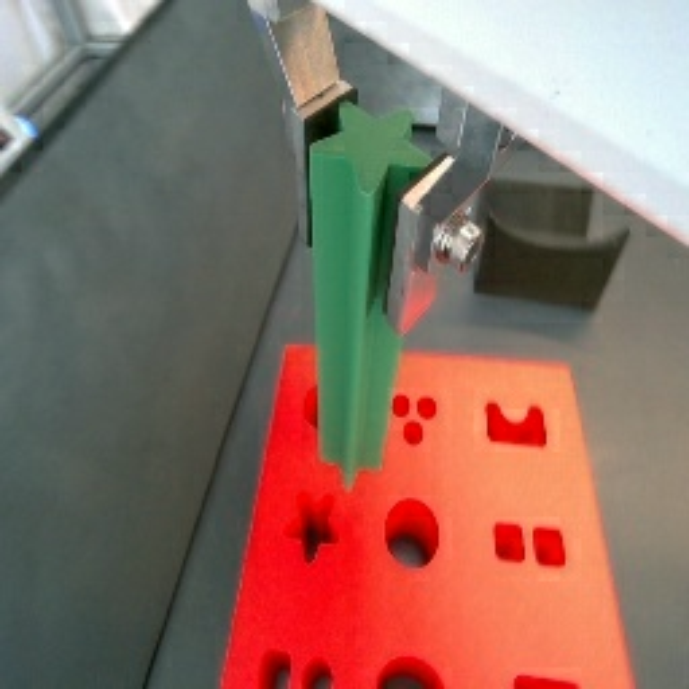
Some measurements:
the spot at column 262, row 644 depth from viewpoint = 9.9 inches
the spot at column 380, row 399 depth from viewpoint = 7.1 inches
the spot at column 372, row 582 depth from viewpoint = 10.4 inches
the spot at column 82, row 213 depth from viewpoint = 12.8 inches
the spot at column 448, row 628 depth from viewpoint = 9.8 inches
the spot at column 620, row 641 depth from viewpoint = 9.4 inches
the spot at column 74, row 114 depth estimate = 13.5 inches
